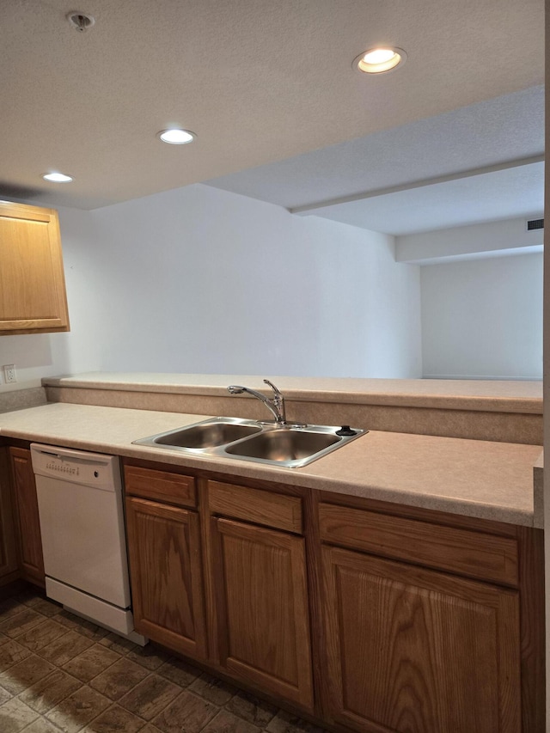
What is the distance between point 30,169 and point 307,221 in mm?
3889

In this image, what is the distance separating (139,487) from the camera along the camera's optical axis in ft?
6.34

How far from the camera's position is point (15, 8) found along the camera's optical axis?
1.23m

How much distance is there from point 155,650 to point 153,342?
2.33 meters

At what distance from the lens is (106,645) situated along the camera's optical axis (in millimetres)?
2139

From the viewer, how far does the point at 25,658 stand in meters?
2.08

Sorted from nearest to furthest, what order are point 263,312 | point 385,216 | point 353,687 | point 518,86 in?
point 353,687, point 518,86, point 263,312, point 385,216

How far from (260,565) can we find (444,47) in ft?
5.58

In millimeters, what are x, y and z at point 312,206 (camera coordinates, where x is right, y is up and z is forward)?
(415, 1774, 5484)

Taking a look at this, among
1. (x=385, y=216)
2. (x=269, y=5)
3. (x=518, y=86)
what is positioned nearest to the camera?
(x=269, y=5)

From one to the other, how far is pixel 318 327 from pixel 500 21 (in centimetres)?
471

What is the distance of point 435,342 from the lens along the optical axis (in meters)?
9.47

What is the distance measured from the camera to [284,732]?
1622mm

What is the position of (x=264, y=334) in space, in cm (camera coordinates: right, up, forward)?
(-11, 33, 506)

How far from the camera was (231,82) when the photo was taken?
162 centimetres

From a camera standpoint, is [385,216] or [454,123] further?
[385,216]

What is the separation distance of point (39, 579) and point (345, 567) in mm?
1784

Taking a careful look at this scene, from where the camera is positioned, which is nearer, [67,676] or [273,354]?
[67,676]

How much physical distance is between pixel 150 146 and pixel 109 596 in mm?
1941

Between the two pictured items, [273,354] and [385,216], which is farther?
[385,216]

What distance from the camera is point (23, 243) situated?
2.63 meters

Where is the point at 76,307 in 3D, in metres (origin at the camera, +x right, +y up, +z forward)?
(-1.31, 0.39, 3.26)

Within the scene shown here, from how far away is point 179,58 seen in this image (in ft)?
4.83
